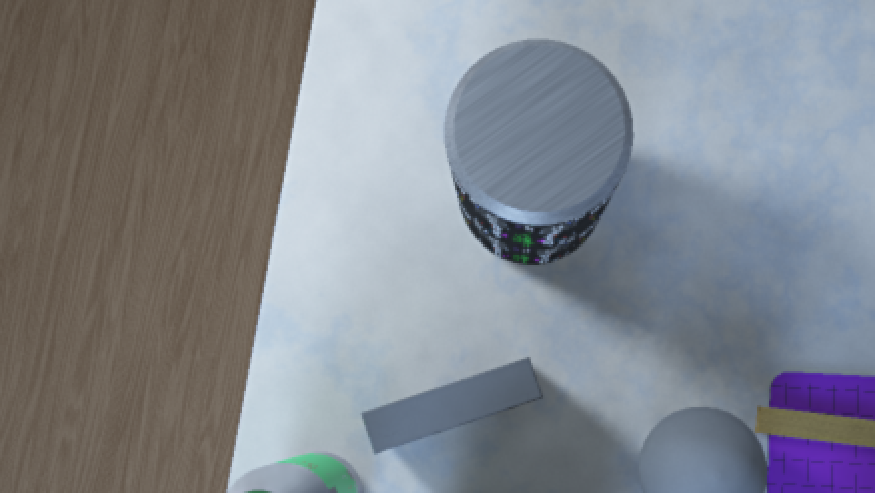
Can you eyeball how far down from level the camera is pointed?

roughly 79 degrees

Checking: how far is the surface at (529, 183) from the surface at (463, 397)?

roughly 0.103 meters

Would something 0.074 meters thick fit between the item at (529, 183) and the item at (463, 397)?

no

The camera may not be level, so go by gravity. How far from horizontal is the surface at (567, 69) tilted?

roughly 0 degrees

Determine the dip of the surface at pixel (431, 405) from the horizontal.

roughly 0 degrees

